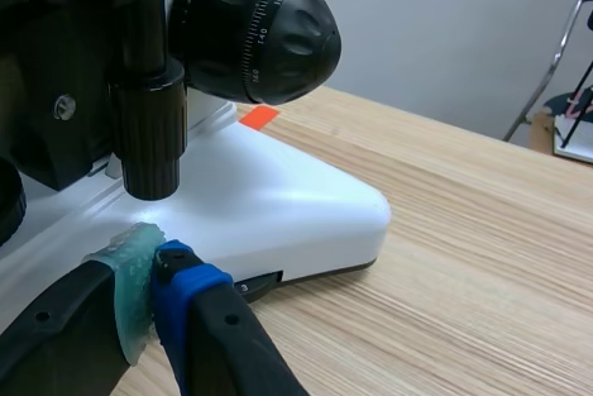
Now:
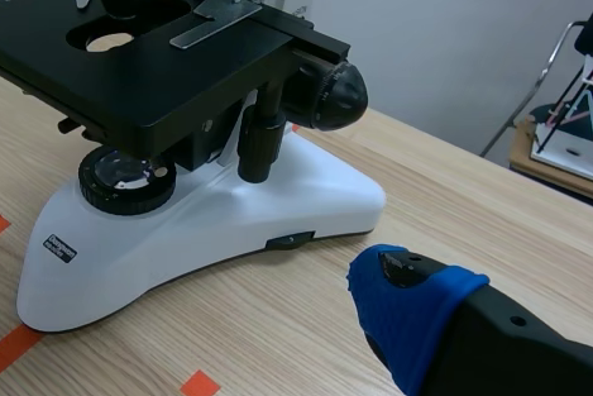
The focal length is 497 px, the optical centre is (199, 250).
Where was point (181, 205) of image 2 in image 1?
[37, 246]
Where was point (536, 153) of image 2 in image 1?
[561, 148]
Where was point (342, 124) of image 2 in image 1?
[300, 88]
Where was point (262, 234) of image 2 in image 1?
hidden
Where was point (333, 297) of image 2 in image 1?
[319, 379]
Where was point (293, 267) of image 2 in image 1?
hidden
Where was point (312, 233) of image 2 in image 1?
[279, 274]
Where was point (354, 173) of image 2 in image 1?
[337, 176]
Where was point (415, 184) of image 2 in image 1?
[430, 187]
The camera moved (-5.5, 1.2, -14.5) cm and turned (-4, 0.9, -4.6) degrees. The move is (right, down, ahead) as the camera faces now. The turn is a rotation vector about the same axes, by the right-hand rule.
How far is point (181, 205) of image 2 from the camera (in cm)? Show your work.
Same point in image 1: (37, 246)
Lens distortion: small
Corrected for the turn = (37, 246) rotated by (4, -0.9, 4.6) degrees = (30, 198)
Parallax in x = 30 - 181 = -151 px
Pixels from centre = 30 - 199 = -169 px
Depth = (focal length * move right - pixels from centre * move ahead) / parallax = (497 * (-5.5) - (-169) * (-14.5)) / (-151) = (-2733.5 - 2450.5) / (-151) = -5184 / (-151) = 34.3 cm
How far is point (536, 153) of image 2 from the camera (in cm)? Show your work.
Same point in image 1: (561, 148)
Lens distortion: too large to triangulate
Depth by eye ≈ 99.2 cm
